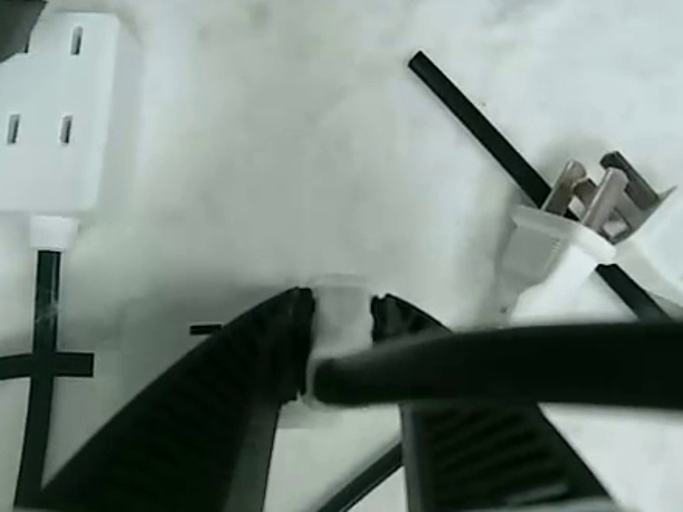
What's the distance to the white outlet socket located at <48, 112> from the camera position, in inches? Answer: 6.4 in
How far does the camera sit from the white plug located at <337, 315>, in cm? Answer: 13.1 cm
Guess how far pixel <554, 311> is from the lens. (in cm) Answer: 15.9 cm
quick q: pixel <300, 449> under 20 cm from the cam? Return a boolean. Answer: True
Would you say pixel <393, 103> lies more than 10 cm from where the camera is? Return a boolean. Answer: True
